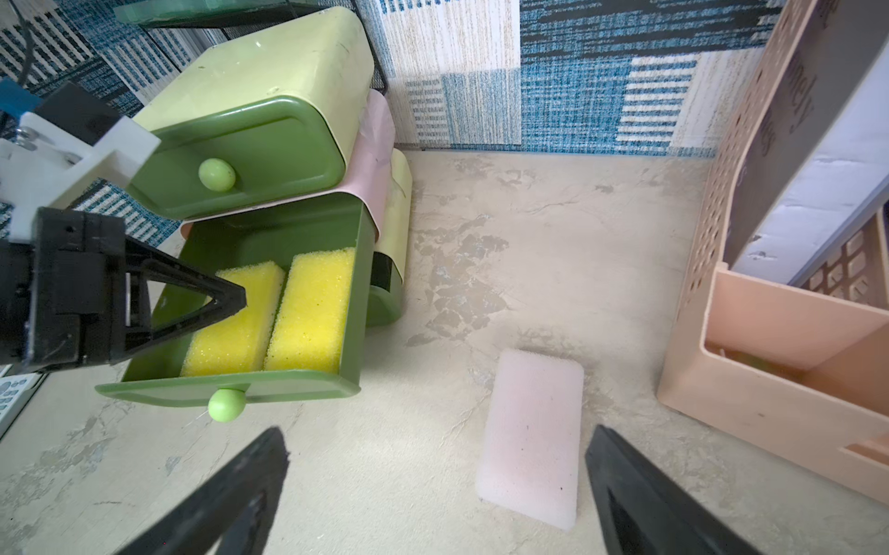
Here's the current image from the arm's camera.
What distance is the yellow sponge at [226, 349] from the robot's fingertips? approx. 0.264m
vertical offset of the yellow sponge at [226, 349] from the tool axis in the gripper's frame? down: 0.092m
